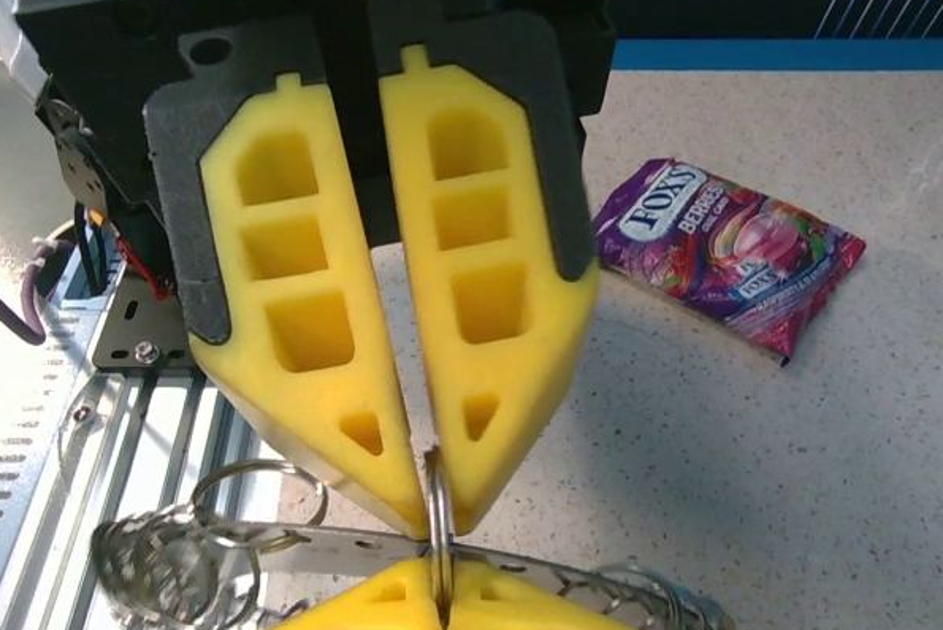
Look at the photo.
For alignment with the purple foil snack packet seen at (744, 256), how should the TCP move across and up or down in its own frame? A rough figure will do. Right 19 centimetres; down 4 centimetres.
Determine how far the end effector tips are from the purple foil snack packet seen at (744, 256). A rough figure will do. 37 centimetres.
